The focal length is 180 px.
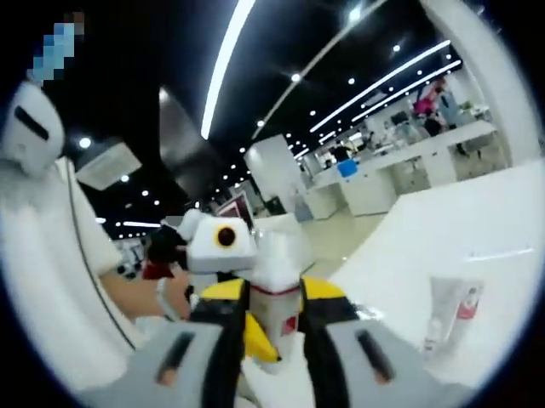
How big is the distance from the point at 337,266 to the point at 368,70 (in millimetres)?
4231

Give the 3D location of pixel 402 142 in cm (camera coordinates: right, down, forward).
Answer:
(359.8, -166.3, 381.6)

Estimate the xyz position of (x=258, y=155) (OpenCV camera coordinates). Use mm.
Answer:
(-396, -1212, 4591)

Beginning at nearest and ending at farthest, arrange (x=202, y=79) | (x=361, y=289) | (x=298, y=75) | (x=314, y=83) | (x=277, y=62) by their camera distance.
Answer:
1. (x=361, y=289)
2. (x=202, y=79)
3. (x=277, y=62)
4. (x=298, y=75)
5. (x=314, y=83)

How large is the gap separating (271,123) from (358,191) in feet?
9.255

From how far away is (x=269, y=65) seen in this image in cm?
215.0

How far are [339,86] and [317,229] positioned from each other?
338.5cm

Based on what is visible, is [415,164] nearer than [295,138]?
Yes

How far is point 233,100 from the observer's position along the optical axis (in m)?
2.716

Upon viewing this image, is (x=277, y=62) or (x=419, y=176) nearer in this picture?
(x=277, y=62)

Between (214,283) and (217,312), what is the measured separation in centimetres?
11.3

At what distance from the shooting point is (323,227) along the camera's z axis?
131.25 inches

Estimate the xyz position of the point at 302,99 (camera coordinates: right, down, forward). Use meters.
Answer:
(0.675, -2.379, 3.590)

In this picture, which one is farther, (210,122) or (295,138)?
(295,138)

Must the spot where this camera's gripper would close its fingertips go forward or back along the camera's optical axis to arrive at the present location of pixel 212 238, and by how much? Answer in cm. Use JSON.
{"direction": "forward", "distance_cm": 5.2}

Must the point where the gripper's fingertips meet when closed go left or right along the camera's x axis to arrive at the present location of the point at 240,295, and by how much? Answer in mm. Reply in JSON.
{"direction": "left", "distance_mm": 29}

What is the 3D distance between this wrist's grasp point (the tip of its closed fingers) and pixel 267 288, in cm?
3.9

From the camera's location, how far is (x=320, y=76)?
287.6cm

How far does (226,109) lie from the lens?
9.448ft

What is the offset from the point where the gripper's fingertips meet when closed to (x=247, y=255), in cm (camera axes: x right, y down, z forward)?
(-4.0, 0.5, 6.4)

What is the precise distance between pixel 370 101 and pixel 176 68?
5.629m

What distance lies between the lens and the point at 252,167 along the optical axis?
4.948m

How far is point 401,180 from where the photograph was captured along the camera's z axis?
257.1cm

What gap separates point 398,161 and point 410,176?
1.397m

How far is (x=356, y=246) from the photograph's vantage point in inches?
78.60

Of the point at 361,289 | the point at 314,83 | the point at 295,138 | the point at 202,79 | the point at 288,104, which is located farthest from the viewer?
the point at 295,138

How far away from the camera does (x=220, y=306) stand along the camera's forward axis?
73 mm
